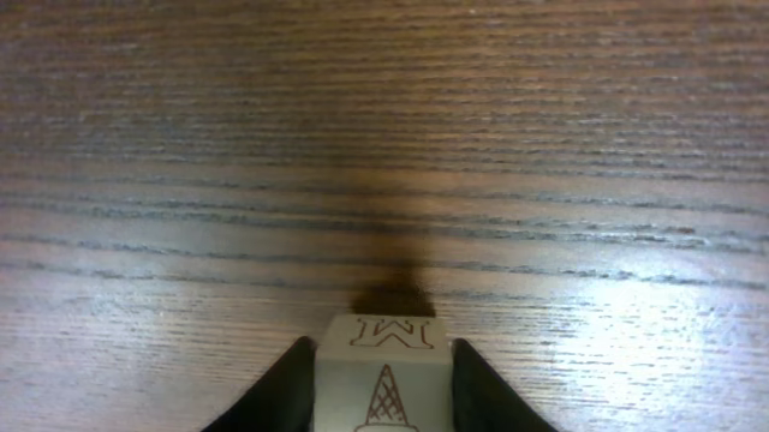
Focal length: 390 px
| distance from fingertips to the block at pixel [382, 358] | 15 mm |
